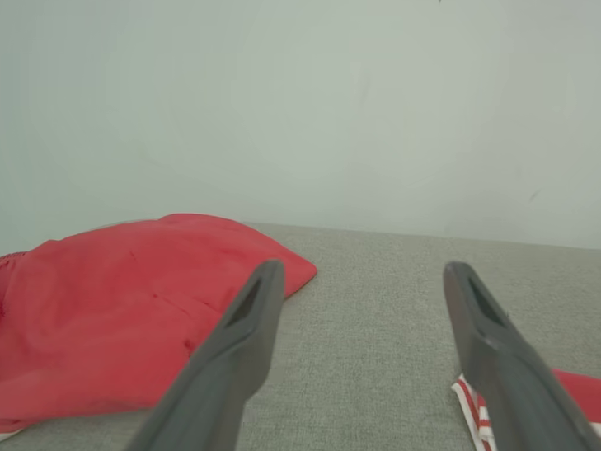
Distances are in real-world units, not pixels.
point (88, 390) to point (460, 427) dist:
0.19 meters
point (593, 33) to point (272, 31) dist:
0.41 meters
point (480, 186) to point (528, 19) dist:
0.23 meters
